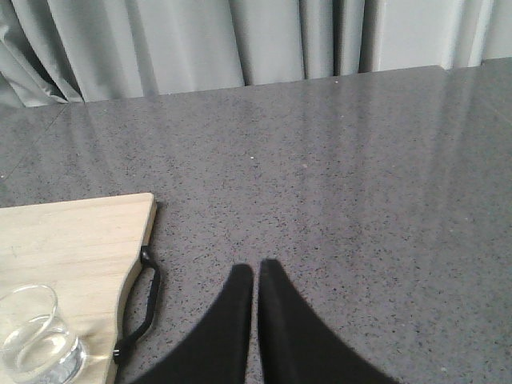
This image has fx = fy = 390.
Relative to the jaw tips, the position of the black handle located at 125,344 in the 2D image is lower.
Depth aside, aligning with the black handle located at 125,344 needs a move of 9.9 cm to the left and 14.5 cm down.
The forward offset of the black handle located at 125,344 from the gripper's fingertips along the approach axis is 13.7 cm.
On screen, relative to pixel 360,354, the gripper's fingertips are higher.
